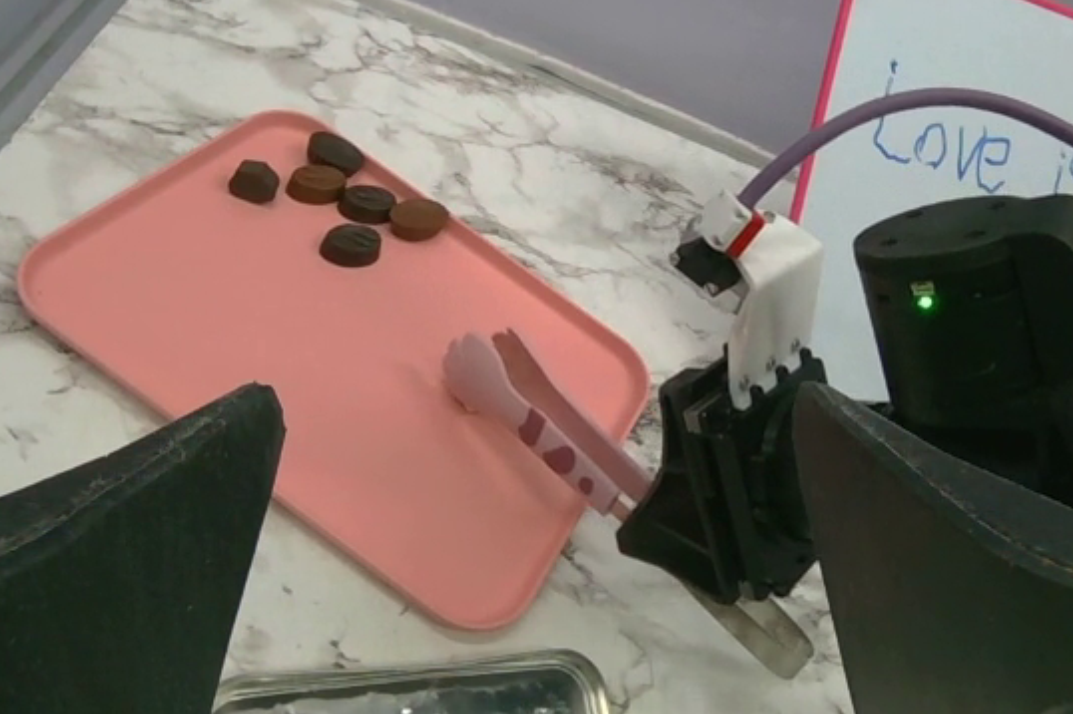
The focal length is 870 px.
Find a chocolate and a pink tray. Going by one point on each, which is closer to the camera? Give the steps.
Chocolate: at (354, 242), depth ≈ 51.4 cm
Pink tray: at (184, 288), depth ≈ 46.3 cm
Comparison: 46.3 < 51.4
Closer to the camera: pink tray
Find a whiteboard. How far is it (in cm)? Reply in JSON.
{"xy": [940, 28], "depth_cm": 55.9}
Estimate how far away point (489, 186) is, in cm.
61.4
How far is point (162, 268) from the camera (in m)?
0.466
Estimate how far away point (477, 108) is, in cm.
66.4
